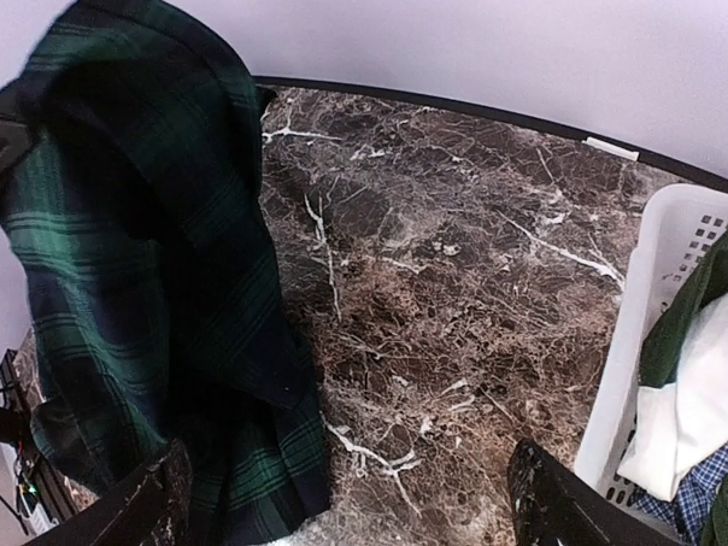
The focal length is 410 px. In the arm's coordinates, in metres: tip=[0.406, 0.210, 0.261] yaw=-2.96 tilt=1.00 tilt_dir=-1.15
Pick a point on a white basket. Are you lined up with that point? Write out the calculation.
White basket: at (685, 217)
Spot straight below the gripper: (459, 463)
Offset right in the picture ≈ 0.195 m
Offset up in the picture ≈ 0.132 m
Picture right, in the arm's axes = (cos(yaw), sin(yaw)) = (cos(-2.96), sin(-2.96)) = (-0.984, -0.181)
Picture up, in the arm's axes = (-sin(yaw), cos(yaw)) = (0.181, -0.984)
Move = offset right × picture right + offset up × picture up = 0.195 × (-0.984, -0.181) + 0.132 × (0.181, -0.984) = (-0.168, -0.165) m
New position = tip + move = (0.406, 0.210) + (-0.168, -0.165) = (0.238, 0.045) m
Length of the move = √((-0.168)² + (-0.165)²) = 0.235 m
Lined up (within 0.02 m)? 0.235 ≥ 0.02, so no
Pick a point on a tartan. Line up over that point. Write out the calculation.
Tartan: at (178, 213)
Spot straight below the gripper: (459, 463)
Offset right in the picture ≈ -0.126 m
Offset up in the picture ≈ 0.138 m
Picture right, in the arm's axes = (cos(yaw), sin(yaw)) = (cos(-2.96), sin(-2.96)) = (-0.984, -0.181)
Picture up, in the arm's axes = (-sin(yaw), cos(yaw)) = (0.181, -0.984)
Move = offset right × picture right + offset up × picture up = -0.126 × (-0.984, -0.181) + 0.138 × (0.181, -0.984) = (0.149, -0.113) m
New position = tip + move = (0.406, 0.210) + (0.149, -0.113) = (0.555, 0.097) m
Length of the move = √(0.149² + (-0.113)²) = 0.187 m
Lined up before the move (within 0.02 m)? 0.187 ≥ 0.02, so no
